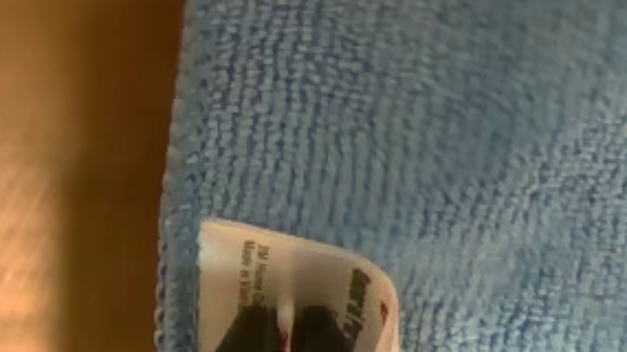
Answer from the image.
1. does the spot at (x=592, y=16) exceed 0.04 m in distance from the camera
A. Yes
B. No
A. Yes
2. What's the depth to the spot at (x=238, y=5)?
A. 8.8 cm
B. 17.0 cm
A. 8.8 cm
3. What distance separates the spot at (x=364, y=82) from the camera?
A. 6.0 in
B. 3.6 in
B. 3.6 in
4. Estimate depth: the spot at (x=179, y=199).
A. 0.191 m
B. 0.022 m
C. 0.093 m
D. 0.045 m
C. 0.093 m
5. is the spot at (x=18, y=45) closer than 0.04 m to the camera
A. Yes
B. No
B. No
